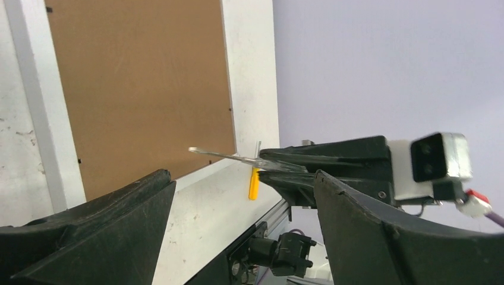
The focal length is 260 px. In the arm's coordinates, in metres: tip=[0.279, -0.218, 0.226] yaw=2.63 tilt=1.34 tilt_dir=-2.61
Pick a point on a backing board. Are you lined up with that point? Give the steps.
Backing board: pixel (142, 65)
Spot straight below the gripper: (51, 172)
Gap right in the image: about 0.086 m
Gap up in the image: about 0.135 m
Image right, in the arm's axes = (cos(yaw), sin(yaw)) = (cos(2.63), sin(2.63)) = (-0.872, 0.490)
Image up, in the arm's axes = (-sin(yaw), cos(yaw)) = (-0.490, -0.872)
Move = gap right * image right + gap up * image up = 0.086 * (-0.872, 0.490) + 0.135 * (-0.490, -0.872) = (-0.141, -0.076) m
Target = tip + move = (0.279, -0.218) + (-0.141, -0.076) = (0.138, -0.294) m
Distance to move = sqrt((-0.141)^2 + (-0.076)^2) = 0.160 m
Lined up (within 0.02 m)? 0.160 >= 0.02, so no
